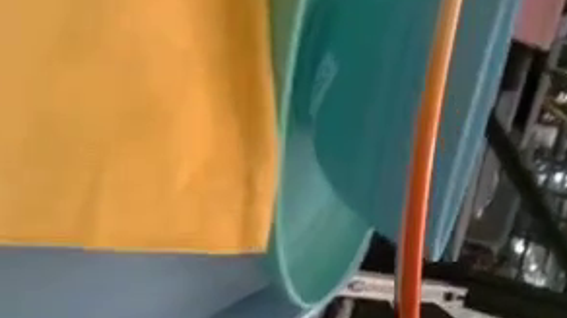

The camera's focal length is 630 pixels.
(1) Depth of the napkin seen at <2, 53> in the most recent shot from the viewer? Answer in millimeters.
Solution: 105mm
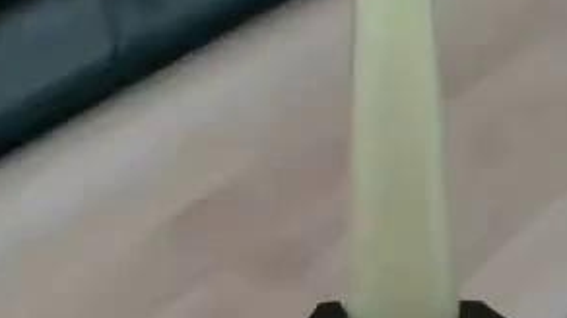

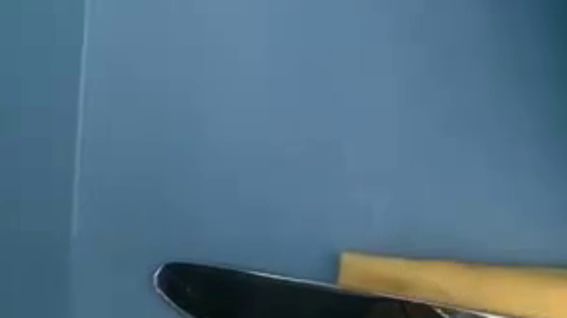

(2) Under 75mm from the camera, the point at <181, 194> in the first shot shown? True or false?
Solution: False
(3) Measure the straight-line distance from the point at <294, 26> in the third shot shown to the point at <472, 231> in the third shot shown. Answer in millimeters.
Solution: 46mm
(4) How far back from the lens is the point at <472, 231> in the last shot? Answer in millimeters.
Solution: 107mm
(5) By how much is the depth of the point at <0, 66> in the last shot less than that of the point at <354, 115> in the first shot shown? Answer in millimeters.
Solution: 153mm
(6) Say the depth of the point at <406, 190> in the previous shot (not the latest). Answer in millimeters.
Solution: 107mm
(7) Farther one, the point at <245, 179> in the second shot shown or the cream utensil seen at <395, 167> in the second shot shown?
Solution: The point at <245, 179> in the second shot shown
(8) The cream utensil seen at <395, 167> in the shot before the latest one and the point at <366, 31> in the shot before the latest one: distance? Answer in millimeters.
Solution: 32mm
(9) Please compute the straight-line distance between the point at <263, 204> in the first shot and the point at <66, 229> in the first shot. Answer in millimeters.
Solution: 63mm
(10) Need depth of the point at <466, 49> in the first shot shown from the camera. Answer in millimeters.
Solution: 206mm
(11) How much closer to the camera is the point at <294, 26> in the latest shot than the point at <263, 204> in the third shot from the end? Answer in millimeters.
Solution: 77mm
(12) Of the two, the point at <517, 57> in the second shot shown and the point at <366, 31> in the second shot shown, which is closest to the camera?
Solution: The point at <366, 31> in the second shot shown
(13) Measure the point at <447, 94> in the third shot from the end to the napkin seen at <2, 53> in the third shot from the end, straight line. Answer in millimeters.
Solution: 144mm
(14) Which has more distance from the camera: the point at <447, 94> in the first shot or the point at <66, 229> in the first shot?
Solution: The point at <447, 94> in the first shot
